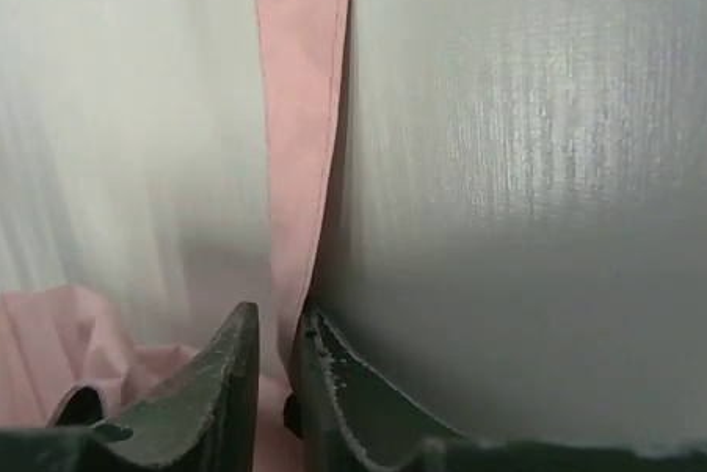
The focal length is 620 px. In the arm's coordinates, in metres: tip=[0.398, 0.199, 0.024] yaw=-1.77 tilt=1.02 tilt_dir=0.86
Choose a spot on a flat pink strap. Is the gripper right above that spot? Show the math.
Flat pink strap: at (304, 87)
Spot straight below the gripper: (288, 312)
Gap right in the image: about 0.003 m
Gap up in the image: about 0.055 m
Image right, in the arm's axes = (cos(yaw), sin(yaw)) = (cos(-1.77), sin(-1.77)) = (-0.198, -0.980)
Image up, in the arm's axes = (-sin(yaw), cos(yaw)) = (0.980, -0.198)
Move = gap right * image right + gap up * image up = 0.003 * (-0.198, -0.980) + 0.055 * (0.980, -0.198) = (0.053, -0.014) m
New position = tip + move = (0.398, 0.199) + (0.053, -0.014) = (0.451, 0.185) m
Length of the move = sqrt(0.053^2 + (-0.014)^2) = 0.055 m
Lined up (within 0.02 m)? 0.055 >= 0.02, so no
